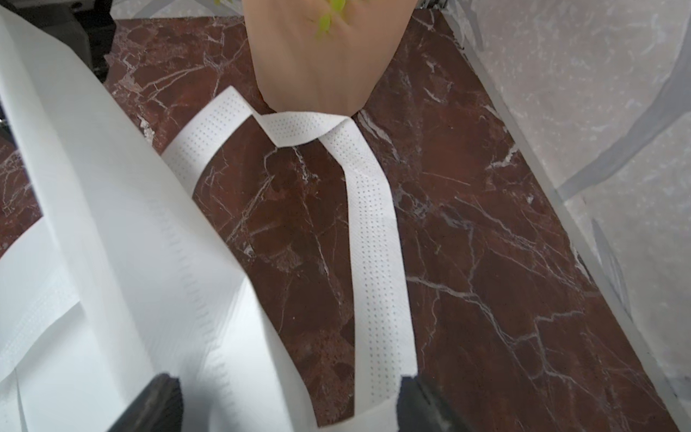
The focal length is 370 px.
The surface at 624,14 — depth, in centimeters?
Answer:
It's roughly 41 cm from the lens.
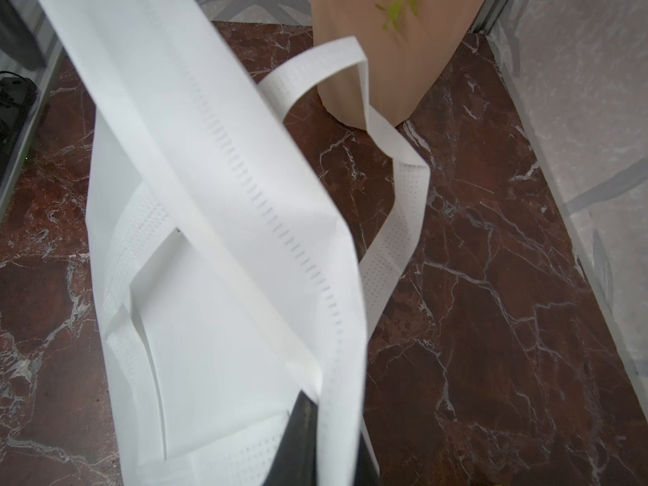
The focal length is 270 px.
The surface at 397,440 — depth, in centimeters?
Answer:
It's roughly 27 cm from the lens.
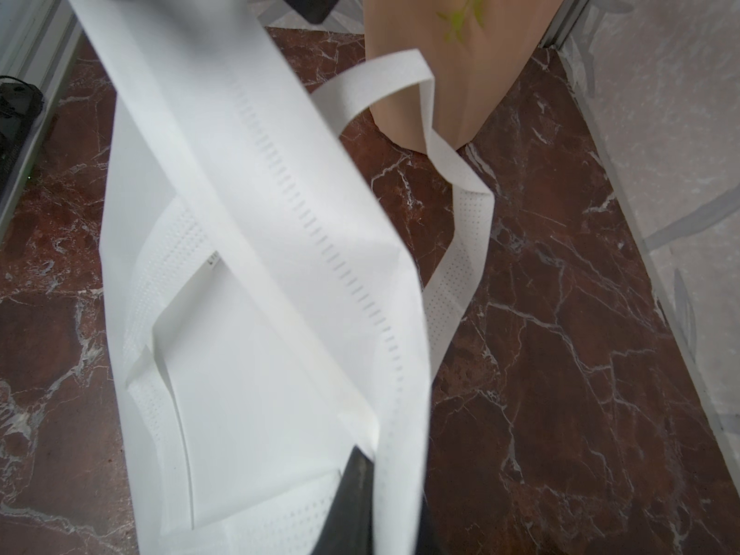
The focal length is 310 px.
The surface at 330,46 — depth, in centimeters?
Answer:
It's roughly 47 cm from the lens.
